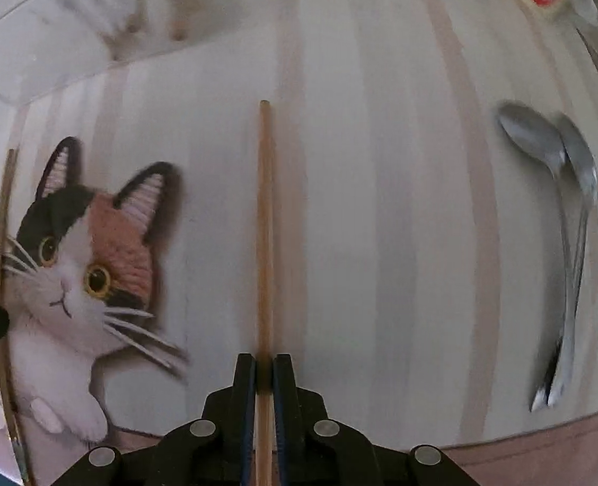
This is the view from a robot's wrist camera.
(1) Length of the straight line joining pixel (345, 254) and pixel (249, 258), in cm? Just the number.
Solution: 3.8
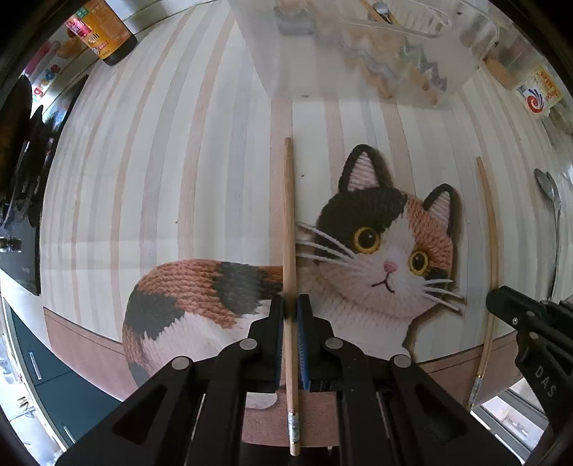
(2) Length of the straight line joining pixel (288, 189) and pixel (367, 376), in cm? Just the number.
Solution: 11.0
